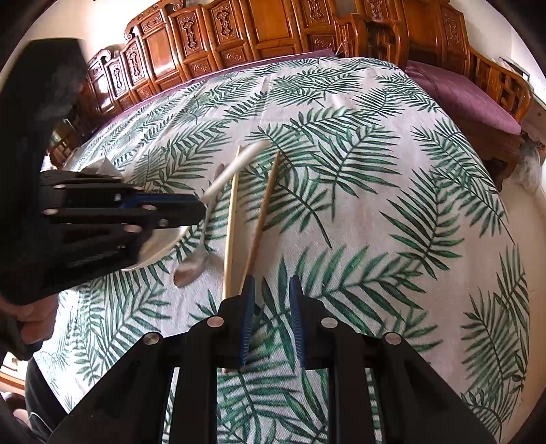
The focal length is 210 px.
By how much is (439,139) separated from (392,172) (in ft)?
0.367

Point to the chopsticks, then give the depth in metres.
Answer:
(232, 212), 0.184 metres

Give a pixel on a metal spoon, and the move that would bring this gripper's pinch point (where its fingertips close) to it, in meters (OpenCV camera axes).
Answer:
(191,269), offset (-0.067, -0.004, 0.032)

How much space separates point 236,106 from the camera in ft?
1.005

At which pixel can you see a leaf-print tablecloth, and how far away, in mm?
(374,205), 159 mm

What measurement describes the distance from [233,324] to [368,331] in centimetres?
8.9

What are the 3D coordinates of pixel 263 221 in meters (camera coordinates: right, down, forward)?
(-0.006, -0.007, 0.174)

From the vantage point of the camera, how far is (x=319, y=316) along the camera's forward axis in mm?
84

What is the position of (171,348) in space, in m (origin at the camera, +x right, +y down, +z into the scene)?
(-0.037, 0.044, 0.064)

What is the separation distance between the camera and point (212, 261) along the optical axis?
0.166 meters

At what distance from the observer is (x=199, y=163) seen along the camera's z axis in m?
0.240

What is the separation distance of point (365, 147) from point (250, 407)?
0.831 feet

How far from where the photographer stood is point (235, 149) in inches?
9.30

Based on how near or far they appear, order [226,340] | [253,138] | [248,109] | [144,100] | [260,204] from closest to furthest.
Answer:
1. [226,340]
2. [260,204]
3. [253,138]
4. [248,109]
5. [144,100]

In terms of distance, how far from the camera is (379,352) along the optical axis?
2.43 inches

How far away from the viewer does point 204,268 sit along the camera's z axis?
164mm

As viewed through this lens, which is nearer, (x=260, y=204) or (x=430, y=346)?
(x=430, y=346)

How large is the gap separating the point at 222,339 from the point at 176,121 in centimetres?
40.5

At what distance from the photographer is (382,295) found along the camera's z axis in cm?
12.3

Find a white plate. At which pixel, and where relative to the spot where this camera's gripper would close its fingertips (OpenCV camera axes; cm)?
(160, 245), offset (-8.5, -2.5, 1.3)

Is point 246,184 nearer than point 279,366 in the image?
No
